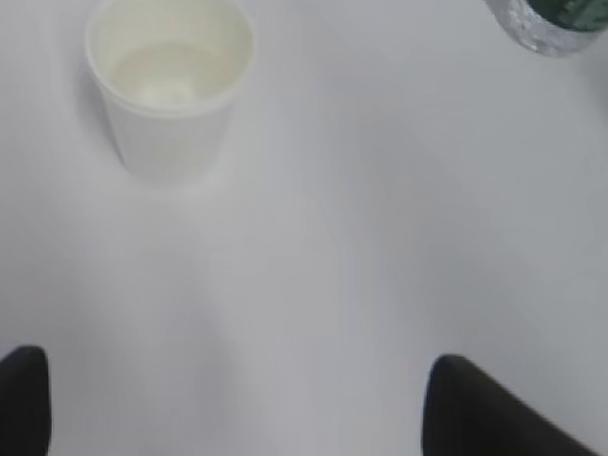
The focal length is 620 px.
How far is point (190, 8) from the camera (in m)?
0.283
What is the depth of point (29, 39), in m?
0.356
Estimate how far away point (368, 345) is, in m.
0.296
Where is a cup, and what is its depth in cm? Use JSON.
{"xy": [170, 43], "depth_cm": 29.6}
